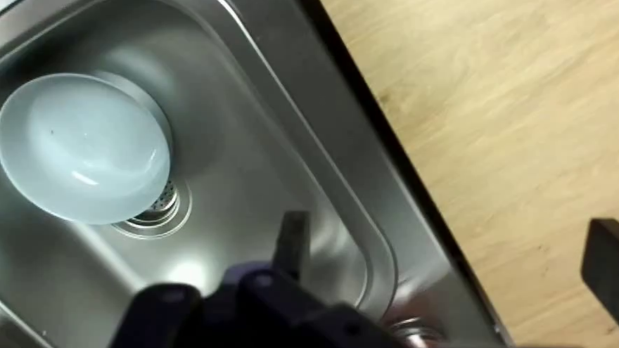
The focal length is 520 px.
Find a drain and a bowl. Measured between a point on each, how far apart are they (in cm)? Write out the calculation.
Drain: pixel (159, 220), depth ≈ 66.2 cm
Bowl: pixel (81, 137), depth ≈ 61.8 cm
Gap across the image ≈ 12.9 cm
Depth gap = 66.2 - 61.8 = 4.4 cm
Total distance = √(gap across the image² + depth gap²) = √(12.9² + 4.4²) = 13.6 cm
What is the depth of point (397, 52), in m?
0.462
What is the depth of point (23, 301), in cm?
59.0
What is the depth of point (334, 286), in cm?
63.4
